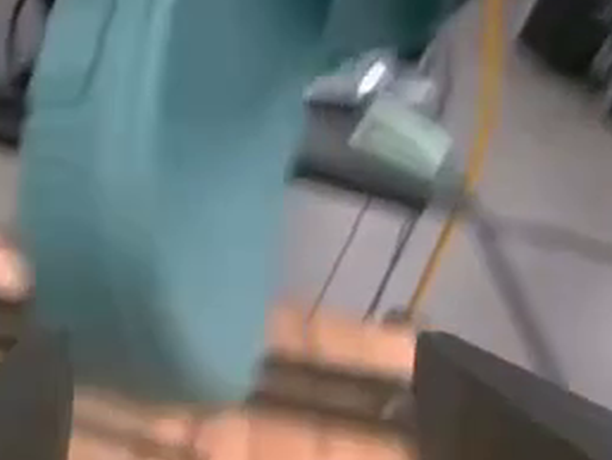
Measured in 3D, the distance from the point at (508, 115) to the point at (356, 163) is 3.642 m.
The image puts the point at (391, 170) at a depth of 1.036 m.
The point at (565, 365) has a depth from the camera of 2.647 m.
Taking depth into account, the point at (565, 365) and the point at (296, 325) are 1.930 m apart.
